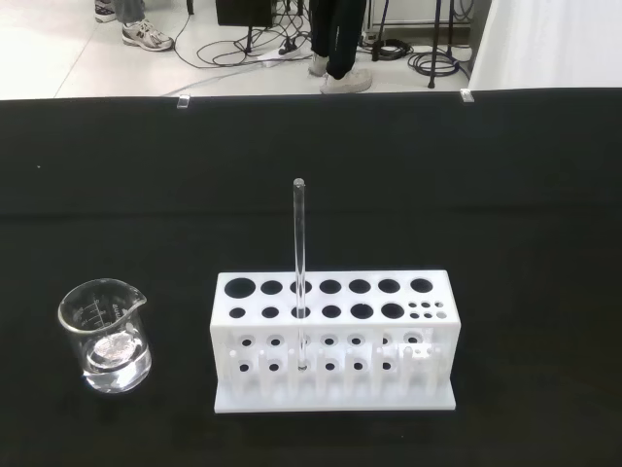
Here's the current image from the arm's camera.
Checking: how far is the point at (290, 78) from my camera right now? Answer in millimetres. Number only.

2718

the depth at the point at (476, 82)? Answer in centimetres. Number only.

197.7

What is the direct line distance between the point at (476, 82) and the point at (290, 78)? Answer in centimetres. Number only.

100.6

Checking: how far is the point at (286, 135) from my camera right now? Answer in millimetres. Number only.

952

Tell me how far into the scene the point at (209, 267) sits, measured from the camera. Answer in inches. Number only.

28.4

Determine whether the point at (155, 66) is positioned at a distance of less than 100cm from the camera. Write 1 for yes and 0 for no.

0

